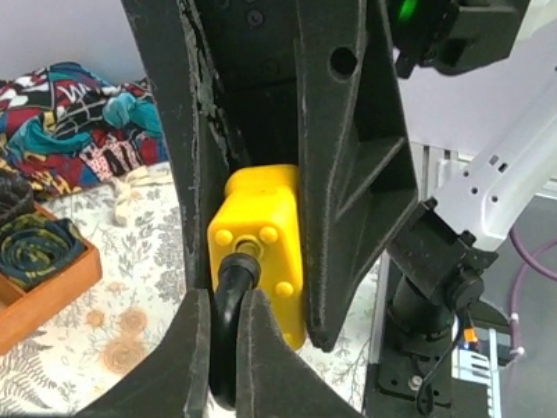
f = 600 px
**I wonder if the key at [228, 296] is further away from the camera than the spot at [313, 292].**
Nope

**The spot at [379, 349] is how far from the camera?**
0.611 m

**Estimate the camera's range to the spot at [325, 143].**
0.172 m

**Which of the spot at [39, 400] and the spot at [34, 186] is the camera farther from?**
The spot at [34, 186]

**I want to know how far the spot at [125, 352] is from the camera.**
0.580 m

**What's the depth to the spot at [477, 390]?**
0.592 m

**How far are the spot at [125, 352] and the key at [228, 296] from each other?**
0.486 m

